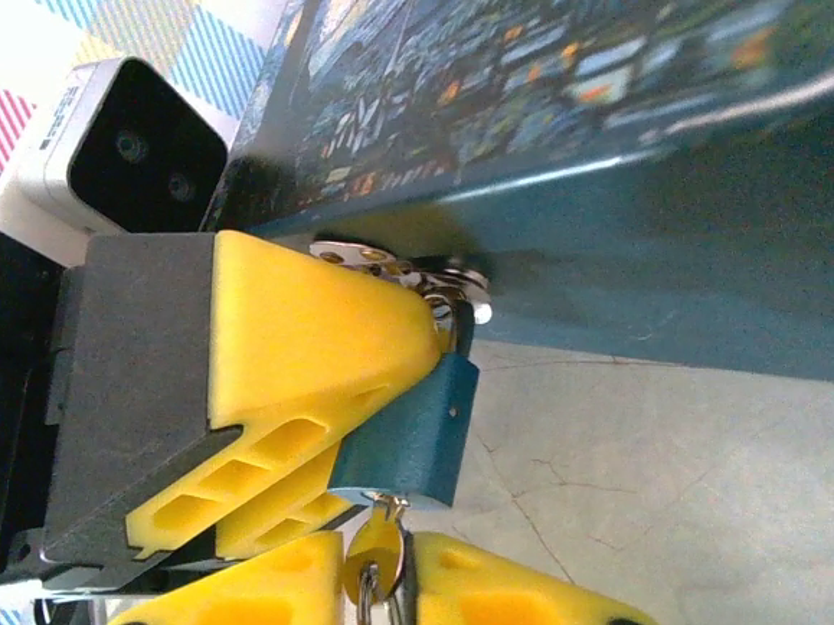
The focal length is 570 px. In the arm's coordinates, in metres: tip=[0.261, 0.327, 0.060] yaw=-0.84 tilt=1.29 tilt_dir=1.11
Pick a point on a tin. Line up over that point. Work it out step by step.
Tin: at (517, 87)
Going straight down, the gripper lands at: (375, 561)
Gap right in the picture ≈ 0.059 m
Gap up in the picture ≈ 0.033 m
Picture right, in the arm's axes = (cos(yaw), sin(yaw)) = (cos(-0.84), sin(-0.84)) = (0.667, -0.745)
Picture up, in the arm's axes = (-sin(yaw), cos(yaw)) = (0.745, 0.667)
Move = gap right * picture right + gap up * picture up = 0.059 * (0.667, -0.745) + 0.033 * (0.745, 0.667) = (0.064, -0.022) m
Goal = tip + move = (0.261, 0.327) + (0.064, -0.022) = (0.325, 0.305) m
Distance to move = sqrt(0.064^2 + (-0.022)^2) = 0.068 m
Lined up already (within 0.02 m)? 0.068 >= 0.02, so no
